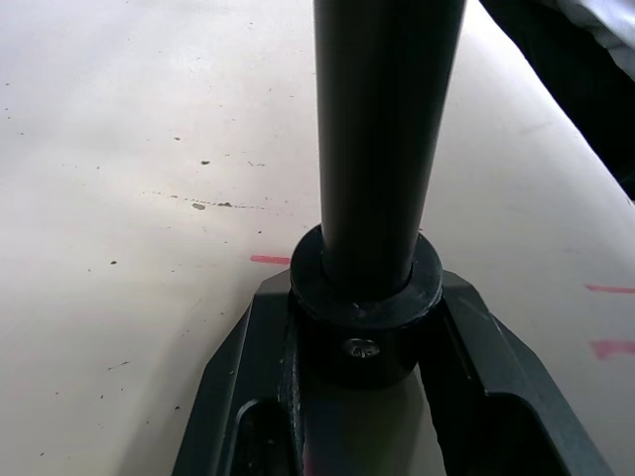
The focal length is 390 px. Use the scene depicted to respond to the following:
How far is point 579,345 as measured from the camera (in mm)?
96

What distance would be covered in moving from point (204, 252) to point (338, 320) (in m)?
0.059

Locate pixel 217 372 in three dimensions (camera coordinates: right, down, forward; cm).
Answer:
(-1.5, 2.2, 6.2)

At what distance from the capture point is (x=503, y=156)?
156 mm

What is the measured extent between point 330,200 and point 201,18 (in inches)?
8.39

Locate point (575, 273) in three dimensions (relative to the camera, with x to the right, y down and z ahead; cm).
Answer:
(7.7, 1.1, 11.4)

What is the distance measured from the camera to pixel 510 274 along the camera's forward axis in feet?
0.364

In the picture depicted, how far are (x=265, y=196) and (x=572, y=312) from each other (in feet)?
0.313

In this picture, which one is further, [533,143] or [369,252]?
[533,143]

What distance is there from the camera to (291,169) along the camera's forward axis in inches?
5.53

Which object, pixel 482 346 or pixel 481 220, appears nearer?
pixel 482 346

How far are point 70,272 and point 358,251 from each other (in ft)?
0.279

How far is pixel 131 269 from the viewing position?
0.351 feet

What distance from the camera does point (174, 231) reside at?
0.383 ft

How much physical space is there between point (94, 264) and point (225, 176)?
0.162 ft

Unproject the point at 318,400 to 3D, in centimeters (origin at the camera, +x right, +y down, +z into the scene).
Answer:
(0.1, 3.6, 8.4)

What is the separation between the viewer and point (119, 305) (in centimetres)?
10.0

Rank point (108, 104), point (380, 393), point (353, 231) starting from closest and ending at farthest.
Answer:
point (353, 231) < point (380, 393) < point (108, 104)

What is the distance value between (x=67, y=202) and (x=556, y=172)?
175mm

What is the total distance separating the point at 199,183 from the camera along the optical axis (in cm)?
13.1

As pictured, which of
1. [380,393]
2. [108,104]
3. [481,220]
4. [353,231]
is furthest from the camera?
[108,104]

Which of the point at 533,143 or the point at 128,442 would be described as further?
the point at 533,143

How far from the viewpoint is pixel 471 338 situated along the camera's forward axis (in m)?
0.063
